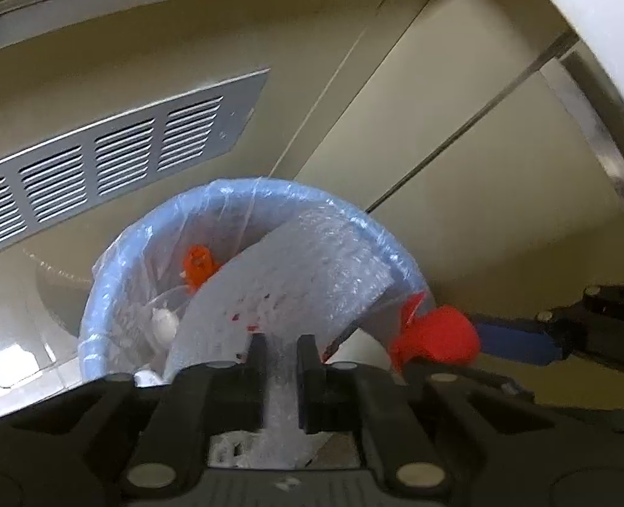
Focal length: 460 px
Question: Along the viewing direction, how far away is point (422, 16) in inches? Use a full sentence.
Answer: From the viewpoint of this photo, point (422, 16) is 9.7 inches away.

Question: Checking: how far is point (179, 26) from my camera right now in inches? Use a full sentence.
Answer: The photo places point (179, 26) at a depth of 5.9 inches.

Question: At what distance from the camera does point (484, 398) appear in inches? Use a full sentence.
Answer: Seen from the camera, point (484, 398) lies at a depth of 3.4 inches.

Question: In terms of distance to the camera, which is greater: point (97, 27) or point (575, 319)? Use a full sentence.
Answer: Of the two, point (97, 27) and point (575, 319), the farther is point (575, 319).

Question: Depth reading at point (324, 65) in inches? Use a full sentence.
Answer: Seen from the camera, point (324, 65) lies at a depth of 9.7 inches.

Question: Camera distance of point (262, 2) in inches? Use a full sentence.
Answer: The depth of point (262, 2) is 6.4 inches.

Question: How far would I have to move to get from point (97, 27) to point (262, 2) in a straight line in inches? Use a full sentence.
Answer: Point (97, 27) and point (262, 2) are 2.7 inches apart.

